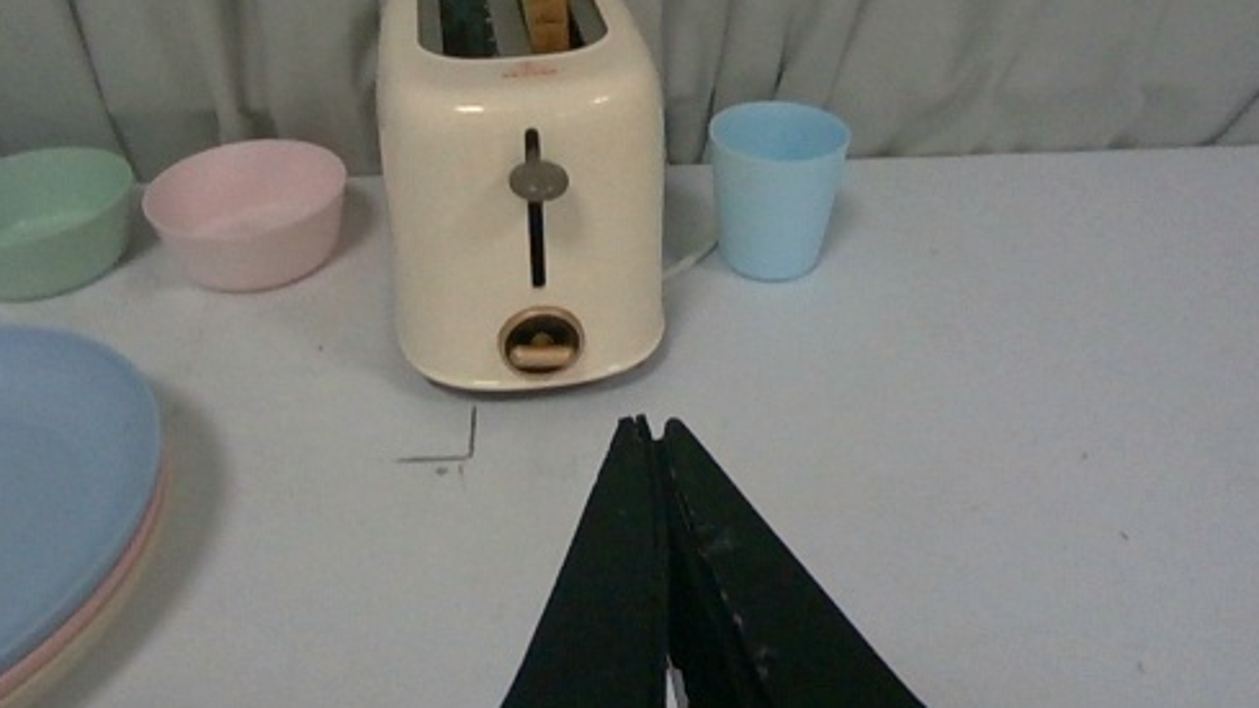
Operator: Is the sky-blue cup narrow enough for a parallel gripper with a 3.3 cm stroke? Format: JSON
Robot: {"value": false}
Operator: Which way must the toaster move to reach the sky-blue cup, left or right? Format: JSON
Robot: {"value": "right"}
